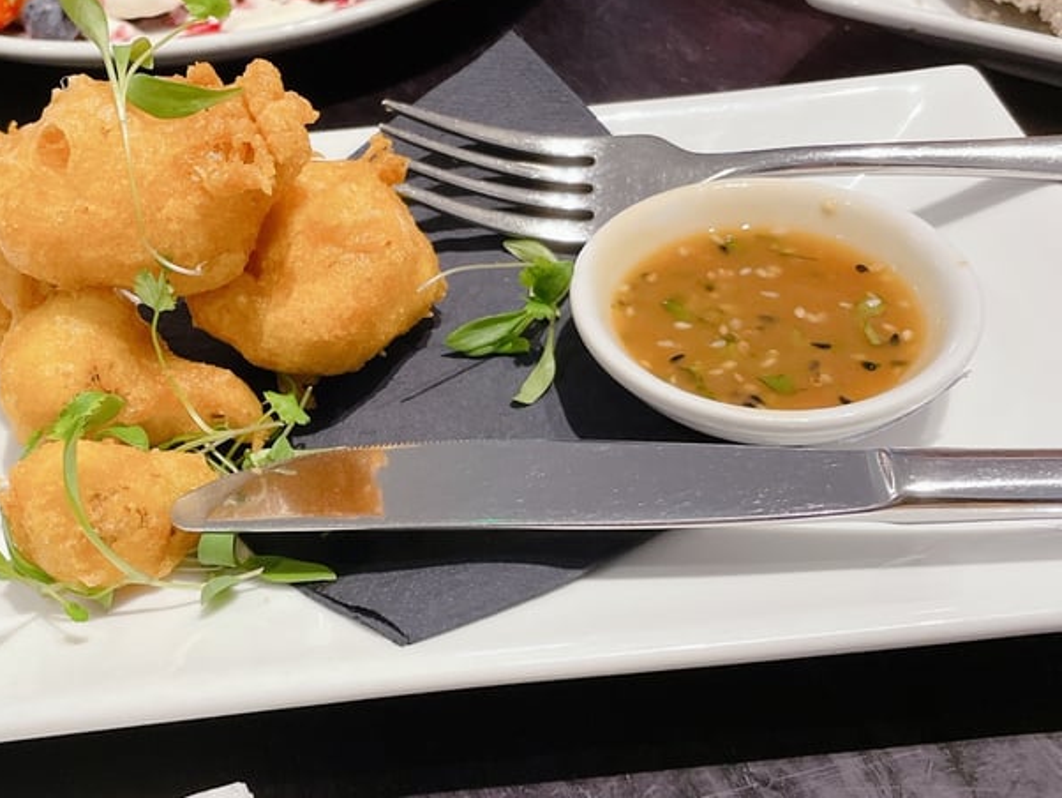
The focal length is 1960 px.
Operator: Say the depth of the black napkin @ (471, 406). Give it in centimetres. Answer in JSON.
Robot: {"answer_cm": 43.2}
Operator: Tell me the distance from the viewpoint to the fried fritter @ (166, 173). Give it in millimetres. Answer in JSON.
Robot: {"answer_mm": 411}
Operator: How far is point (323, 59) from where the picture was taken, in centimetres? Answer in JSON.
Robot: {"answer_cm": 58.7}
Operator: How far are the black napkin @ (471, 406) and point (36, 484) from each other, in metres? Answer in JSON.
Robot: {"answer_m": 0.097}
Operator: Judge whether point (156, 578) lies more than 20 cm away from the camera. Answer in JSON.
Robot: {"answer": true}
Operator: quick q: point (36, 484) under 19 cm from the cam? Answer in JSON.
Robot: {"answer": false}
